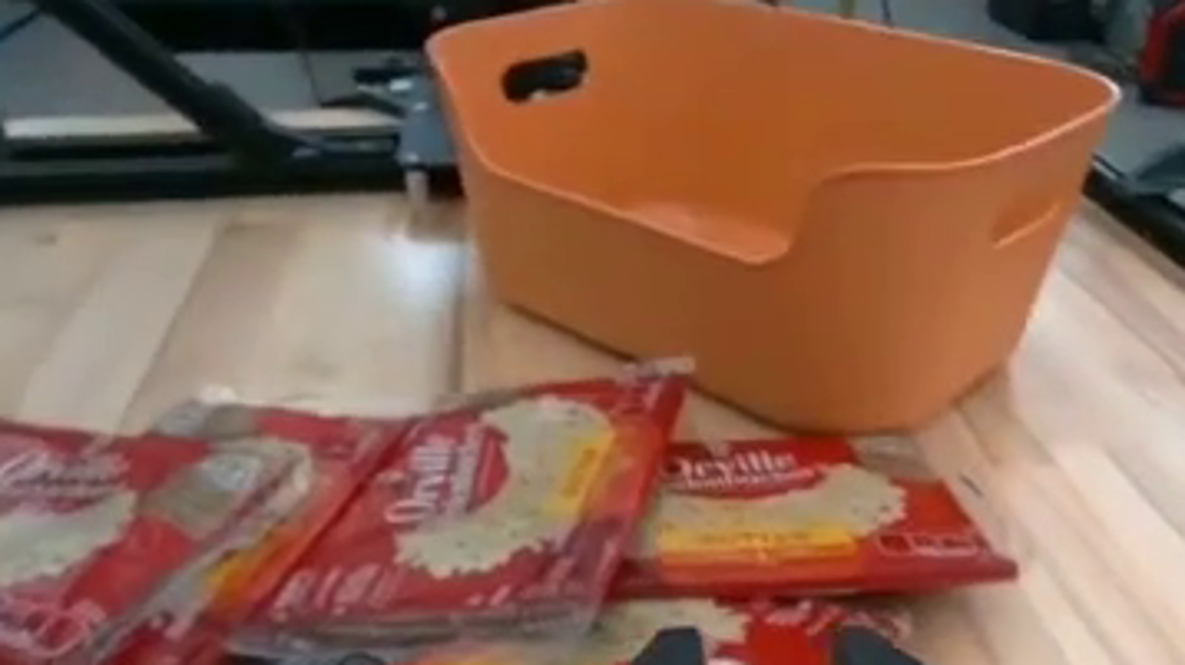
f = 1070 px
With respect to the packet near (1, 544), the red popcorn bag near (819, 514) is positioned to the right in the frame.
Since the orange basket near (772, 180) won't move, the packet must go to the right in the image to meet it.
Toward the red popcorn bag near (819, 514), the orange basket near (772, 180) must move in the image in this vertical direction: down.
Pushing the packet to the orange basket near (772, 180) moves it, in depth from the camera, farther
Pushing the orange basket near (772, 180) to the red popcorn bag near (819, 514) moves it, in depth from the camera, closer
